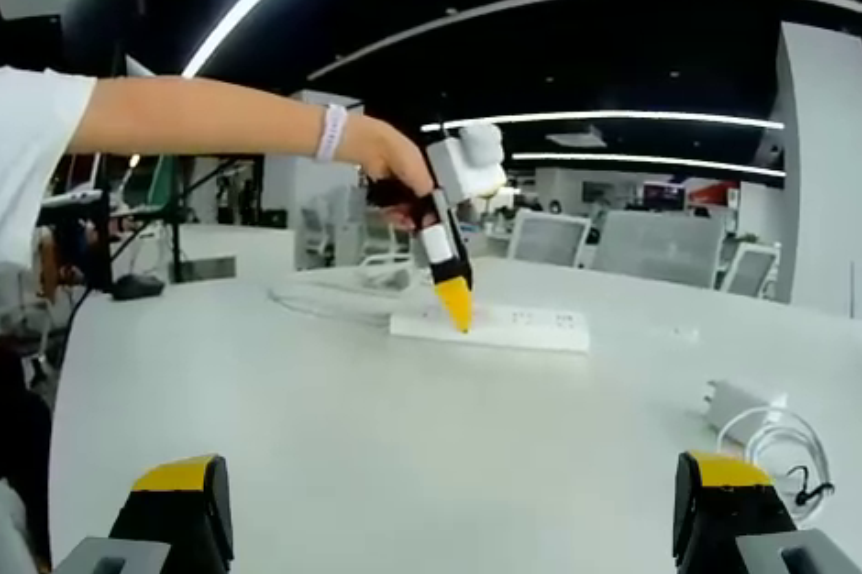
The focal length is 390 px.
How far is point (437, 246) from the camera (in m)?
0.36
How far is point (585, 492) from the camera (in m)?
0.17
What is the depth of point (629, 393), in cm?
28.4
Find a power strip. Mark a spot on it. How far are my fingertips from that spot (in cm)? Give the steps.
Where the fingertips would meet: at (484, 451), depth ~ 12.8 cm
Power strip: at (499, 327), depth ~ 39.1 cm
Ahead = object depth - fingertip depth = 39.1 - 12.8 = 26.3 cm
Right of the fingertips ~ 3.7 cm
Down from the fingertips ~ -2.1 cm
Distance = sqrt(ahead**2 + right**2 + down**2) = sqrt(26.3**2 + 3.7**2 + (-2.1)**2) = 26.6 cm
